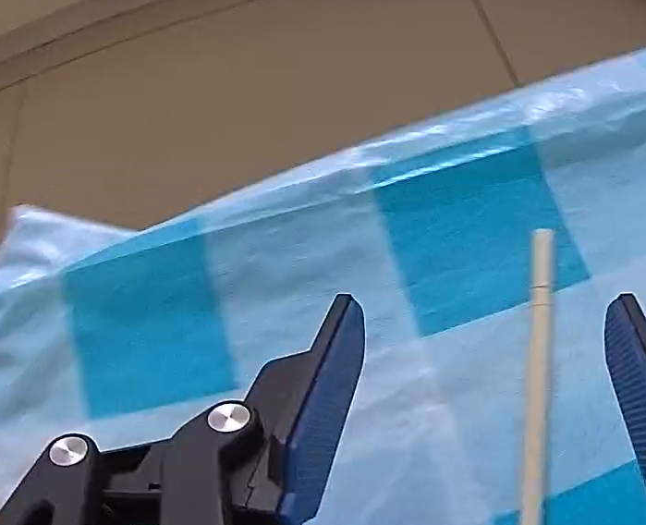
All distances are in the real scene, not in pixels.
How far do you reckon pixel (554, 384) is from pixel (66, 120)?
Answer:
859 millimeters.
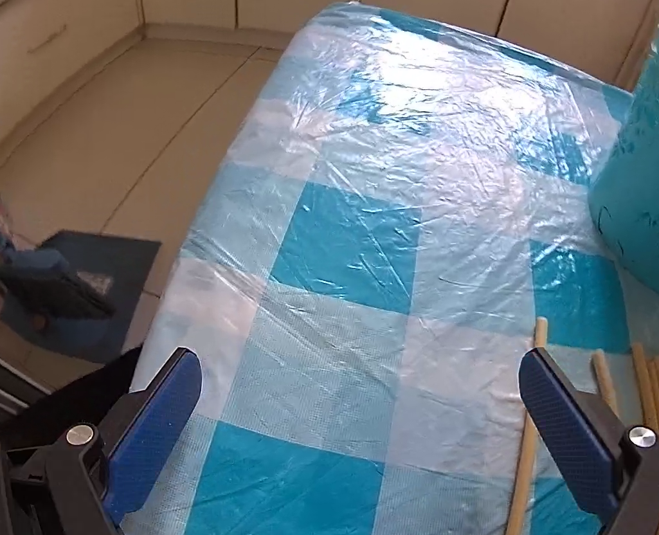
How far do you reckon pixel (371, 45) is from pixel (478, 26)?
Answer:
787 millimeters.
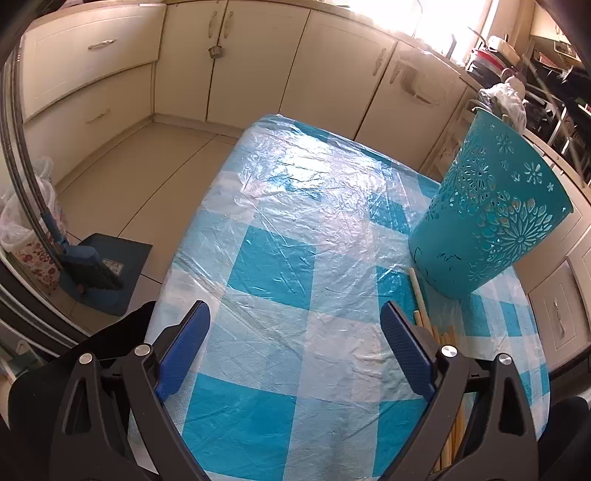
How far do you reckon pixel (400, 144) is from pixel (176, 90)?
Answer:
1139 millimeters.
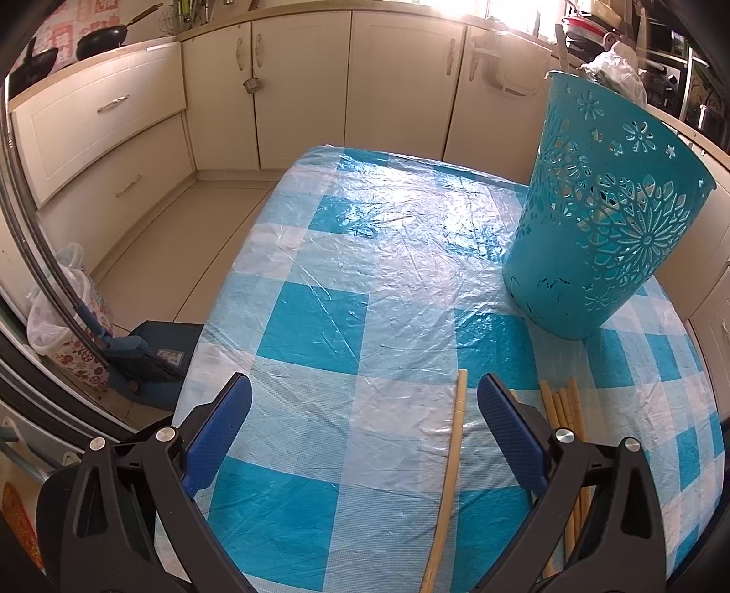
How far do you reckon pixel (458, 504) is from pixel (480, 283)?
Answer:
147 millimeters.
